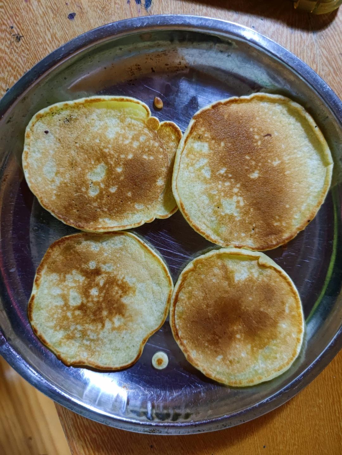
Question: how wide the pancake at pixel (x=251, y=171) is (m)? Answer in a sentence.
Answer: The width of the pancake at pixel (x=251, y=171) is 0.115 metres.

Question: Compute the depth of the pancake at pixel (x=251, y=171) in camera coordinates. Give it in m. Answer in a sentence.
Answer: Looking through the camera, the pancake at pixel (x=251, y=171) is about 0.247 metres away.

